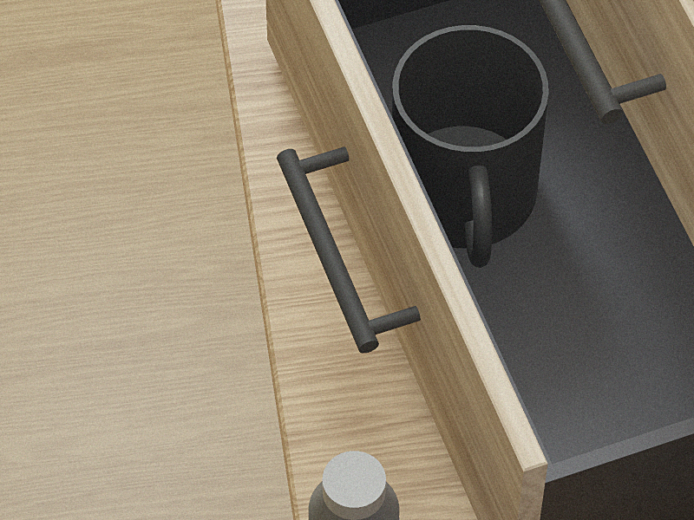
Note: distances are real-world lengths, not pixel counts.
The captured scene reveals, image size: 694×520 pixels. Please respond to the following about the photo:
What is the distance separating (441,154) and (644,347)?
0.153m

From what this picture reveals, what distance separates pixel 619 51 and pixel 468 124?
19.5 centimetres

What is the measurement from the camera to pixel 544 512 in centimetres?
124.1

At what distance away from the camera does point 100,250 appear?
95.43 inches

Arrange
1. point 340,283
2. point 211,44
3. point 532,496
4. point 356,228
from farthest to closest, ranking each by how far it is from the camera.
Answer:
1. point 211,44
2. point 356,228
3. point 340,283
4. point 532,496

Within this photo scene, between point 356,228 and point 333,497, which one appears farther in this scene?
point 356,228

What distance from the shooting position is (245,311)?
2.389 m

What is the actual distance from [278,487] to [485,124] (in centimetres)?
90.9

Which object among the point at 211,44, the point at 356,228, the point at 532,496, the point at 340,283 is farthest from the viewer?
the point at 211,44

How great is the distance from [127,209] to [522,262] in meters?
1.091

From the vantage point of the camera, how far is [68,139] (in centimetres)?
249.0

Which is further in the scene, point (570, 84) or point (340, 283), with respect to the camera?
point (570, 84)

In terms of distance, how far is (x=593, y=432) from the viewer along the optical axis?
4.413 ft

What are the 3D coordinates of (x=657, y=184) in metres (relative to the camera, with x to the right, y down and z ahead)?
(0.170, -0.042, 1.427)

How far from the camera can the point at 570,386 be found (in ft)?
4.461

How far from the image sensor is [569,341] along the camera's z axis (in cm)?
137.4

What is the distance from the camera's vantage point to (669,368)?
136.5 cm

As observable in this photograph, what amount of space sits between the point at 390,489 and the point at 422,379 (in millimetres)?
109

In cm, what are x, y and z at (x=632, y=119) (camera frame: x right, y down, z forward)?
(14.0, -6.9, 127.0)

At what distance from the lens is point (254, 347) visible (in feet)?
7.770

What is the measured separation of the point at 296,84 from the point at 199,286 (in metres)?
0.980

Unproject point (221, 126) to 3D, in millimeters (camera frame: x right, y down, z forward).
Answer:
(-121, -129, 2499)

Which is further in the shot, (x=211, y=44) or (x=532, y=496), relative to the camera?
(x=211, y=44)
